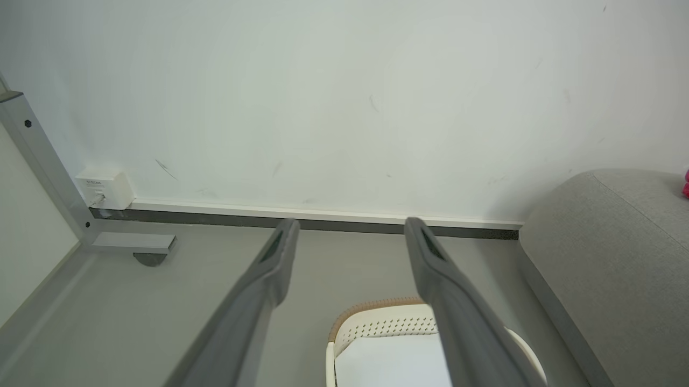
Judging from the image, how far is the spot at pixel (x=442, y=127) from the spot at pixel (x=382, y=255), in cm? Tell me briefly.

About 36.3 centimetres.

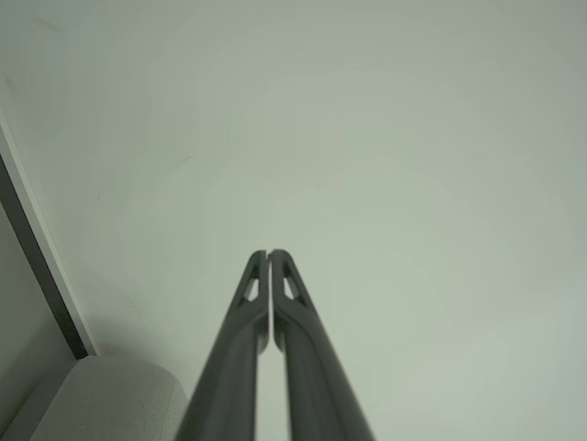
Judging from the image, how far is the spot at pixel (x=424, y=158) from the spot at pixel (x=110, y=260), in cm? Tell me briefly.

About 66.2 centimetres.

